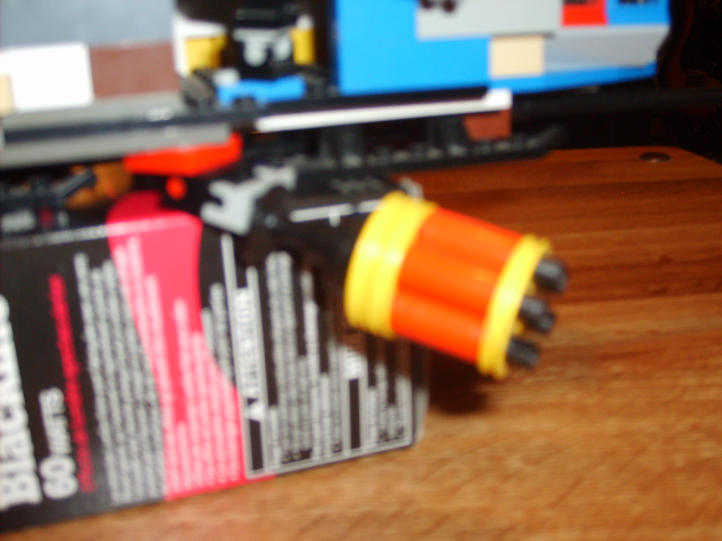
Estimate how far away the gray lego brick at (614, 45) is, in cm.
18.6
